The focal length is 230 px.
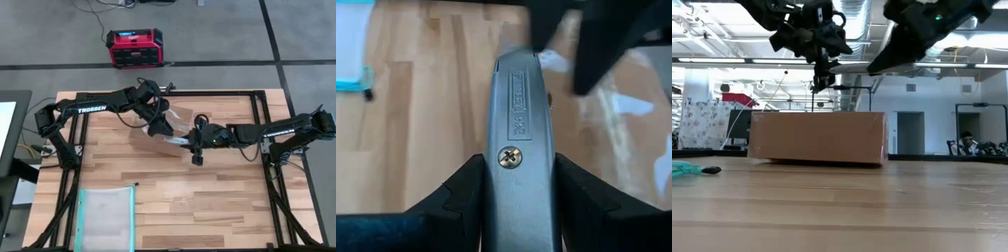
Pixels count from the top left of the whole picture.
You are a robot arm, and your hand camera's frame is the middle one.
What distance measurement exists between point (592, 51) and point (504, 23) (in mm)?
398

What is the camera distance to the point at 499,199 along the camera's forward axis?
0.09 meters

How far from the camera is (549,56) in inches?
17.56

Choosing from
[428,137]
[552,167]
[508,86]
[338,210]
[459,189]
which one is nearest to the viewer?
[459,189]

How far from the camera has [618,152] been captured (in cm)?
34.2

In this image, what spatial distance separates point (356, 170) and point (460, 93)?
17.3cm

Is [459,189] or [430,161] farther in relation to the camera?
[430,161]

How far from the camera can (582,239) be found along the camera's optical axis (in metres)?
0.07

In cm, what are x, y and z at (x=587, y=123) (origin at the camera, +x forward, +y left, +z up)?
(36.3, -12.9, 0.3)

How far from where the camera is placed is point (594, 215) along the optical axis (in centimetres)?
6.5

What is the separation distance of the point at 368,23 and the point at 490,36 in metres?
0.22

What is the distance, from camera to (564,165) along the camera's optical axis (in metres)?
0.09

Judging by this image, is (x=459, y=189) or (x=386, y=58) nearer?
(x=459, y=189)

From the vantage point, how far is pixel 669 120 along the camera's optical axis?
0.40 m

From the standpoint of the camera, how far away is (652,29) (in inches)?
5.45

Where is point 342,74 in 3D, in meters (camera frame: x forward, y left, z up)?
(0.326, 0.236, 0.075)

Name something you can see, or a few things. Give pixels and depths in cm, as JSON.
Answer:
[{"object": "grey utility knife", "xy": [516, 104], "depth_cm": 10.9}]

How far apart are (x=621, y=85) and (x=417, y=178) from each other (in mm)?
379
